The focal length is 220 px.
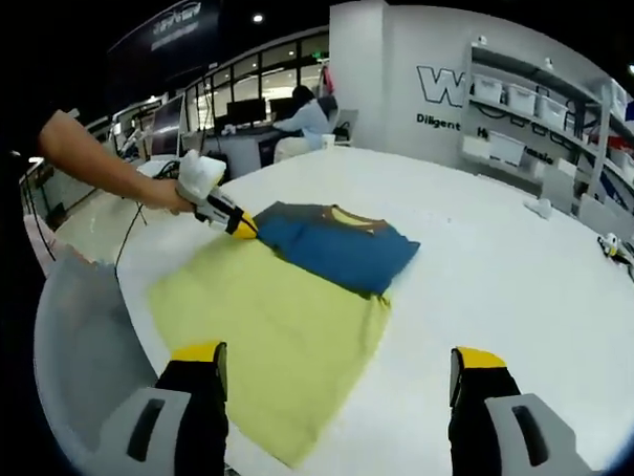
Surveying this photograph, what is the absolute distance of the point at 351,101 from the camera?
229.2 cm

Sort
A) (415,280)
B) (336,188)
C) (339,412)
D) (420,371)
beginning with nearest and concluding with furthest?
(339,412)
(420,371)
(415,280)
(336,188)

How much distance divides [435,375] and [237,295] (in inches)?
11.38

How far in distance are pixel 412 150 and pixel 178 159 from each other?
2.52 metres

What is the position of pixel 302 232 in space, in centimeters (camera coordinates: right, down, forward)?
(-2.9, -1.1, 43.5)

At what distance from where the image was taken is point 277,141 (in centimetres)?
220.7

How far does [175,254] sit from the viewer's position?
1.328 ft

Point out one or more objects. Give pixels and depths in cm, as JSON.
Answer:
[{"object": "template", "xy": [270, 341], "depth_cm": 24.7}, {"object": "shirt", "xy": [339, 241], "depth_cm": 40.5}, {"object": "person", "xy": [302, 115], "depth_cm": 198.1}, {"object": "round white table", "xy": [490, 267], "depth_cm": 32.3}]

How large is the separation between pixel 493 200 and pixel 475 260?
425 mm

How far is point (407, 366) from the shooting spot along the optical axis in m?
0.20

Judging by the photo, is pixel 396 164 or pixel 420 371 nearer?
pixel 420 371

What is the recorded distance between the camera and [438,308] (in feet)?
0.88

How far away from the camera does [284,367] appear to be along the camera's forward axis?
0.22 m

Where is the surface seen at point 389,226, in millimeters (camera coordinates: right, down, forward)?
(149, -23, 441)

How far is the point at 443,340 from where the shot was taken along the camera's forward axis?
22.5 cm

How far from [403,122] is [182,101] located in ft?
8.06

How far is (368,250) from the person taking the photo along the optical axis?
1.237 feet

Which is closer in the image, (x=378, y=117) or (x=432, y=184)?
(x=432, y=184)
